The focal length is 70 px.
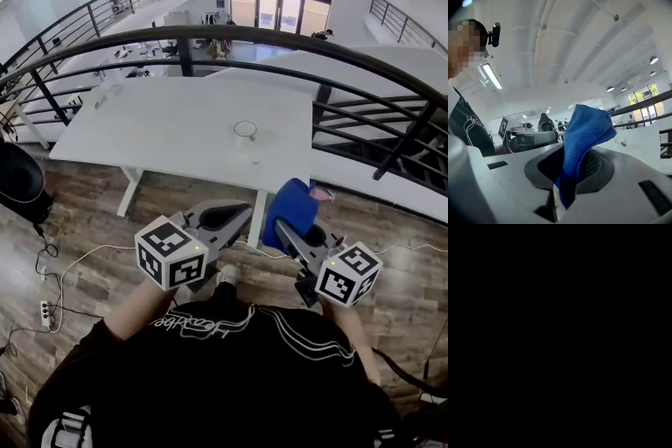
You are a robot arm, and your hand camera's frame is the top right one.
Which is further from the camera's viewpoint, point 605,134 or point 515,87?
point 515,87

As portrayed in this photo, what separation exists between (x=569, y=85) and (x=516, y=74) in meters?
3.453

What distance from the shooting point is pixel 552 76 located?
3807mm

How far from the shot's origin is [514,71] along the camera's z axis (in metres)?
2.639

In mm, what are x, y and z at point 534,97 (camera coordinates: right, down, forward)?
(-1642, -902, 4233)

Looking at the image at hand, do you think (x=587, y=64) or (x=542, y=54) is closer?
(x=542, y=54)

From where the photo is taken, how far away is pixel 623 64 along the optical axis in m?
3.065

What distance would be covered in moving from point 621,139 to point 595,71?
518.2 centimetres

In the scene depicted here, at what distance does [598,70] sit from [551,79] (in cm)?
343.7

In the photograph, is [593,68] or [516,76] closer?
[516,76]

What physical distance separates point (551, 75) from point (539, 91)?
1226 millimetres

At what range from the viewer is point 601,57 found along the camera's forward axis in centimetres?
291.3

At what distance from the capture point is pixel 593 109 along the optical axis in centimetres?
8.9

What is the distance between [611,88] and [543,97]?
478.8 centimetres

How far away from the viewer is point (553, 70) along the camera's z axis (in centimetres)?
342.3

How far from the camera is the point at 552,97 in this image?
4580 millimetres

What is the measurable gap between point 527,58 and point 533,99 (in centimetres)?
239.9

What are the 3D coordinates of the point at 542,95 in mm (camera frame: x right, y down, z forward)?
(-1185, -1073, 4363)

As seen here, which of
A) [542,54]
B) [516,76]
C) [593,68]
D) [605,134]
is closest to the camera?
[605,134]

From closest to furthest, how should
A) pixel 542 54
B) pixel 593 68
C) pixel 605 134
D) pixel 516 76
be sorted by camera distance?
pixel 605 134 < pixel 542 54 < pixel 516 76 < pixel 593 68

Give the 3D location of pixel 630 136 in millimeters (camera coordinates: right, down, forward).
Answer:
(725, 273, 463)

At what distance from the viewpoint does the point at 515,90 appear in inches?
150.72

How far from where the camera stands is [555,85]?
14.810ft
